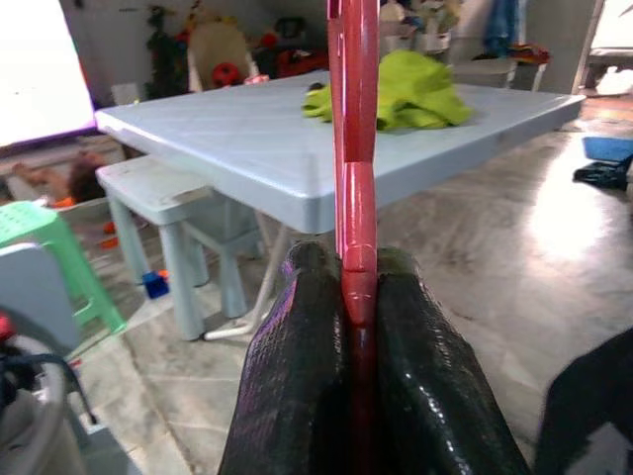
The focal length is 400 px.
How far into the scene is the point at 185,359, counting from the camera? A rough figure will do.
118 cm

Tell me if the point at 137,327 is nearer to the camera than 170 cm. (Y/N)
Y

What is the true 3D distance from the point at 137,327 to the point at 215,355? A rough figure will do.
31 cm

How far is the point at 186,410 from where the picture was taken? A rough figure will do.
103 cm

